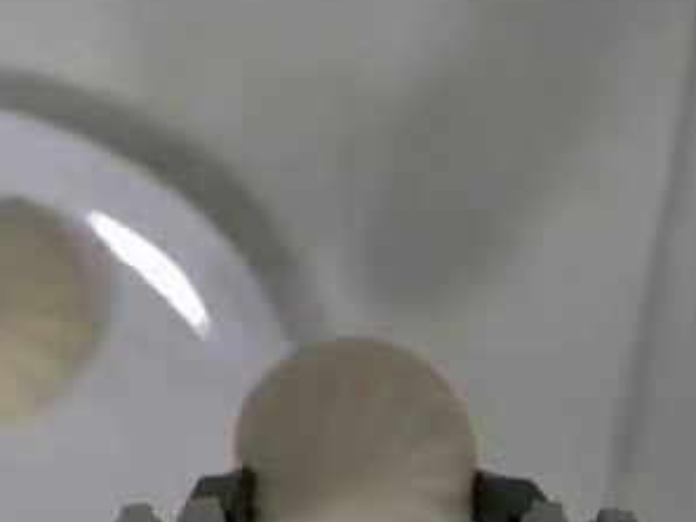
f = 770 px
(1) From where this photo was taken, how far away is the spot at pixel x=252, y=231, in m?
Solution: 0.402
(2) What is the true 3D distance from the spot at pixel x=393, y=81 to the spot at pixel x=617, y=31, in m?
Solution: 0.151
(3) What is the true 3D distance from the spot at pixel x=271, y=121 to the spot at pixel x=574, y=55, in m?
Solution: 0.191
